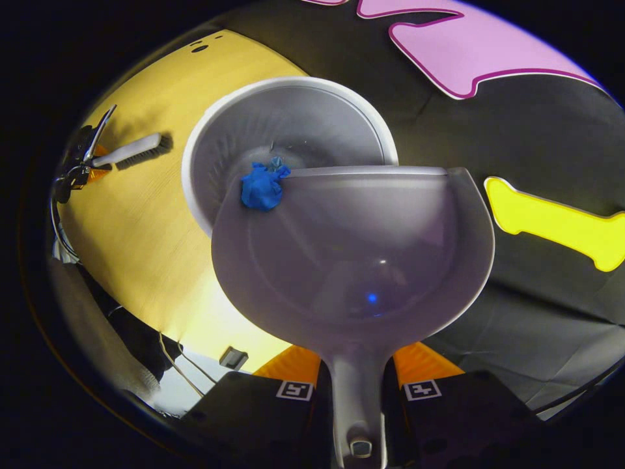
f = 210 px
The image puts the grey dustpan located at [353, 251] at a depth of 16.9 centimetres.
Between the small dark box located at [232, 357] and the dark blue crumpled wad located at [261, 187], the one that lies farther from the camera is the small dark box.
The range from the camera to point [198, 297] is 39.3 centimetres.
Between point [330, 182] and point [421, 286], the one lying at greater depth is point [330, 182].
Along the camera's viewing axis, point [206, 267] is 39.4 centimetres out.
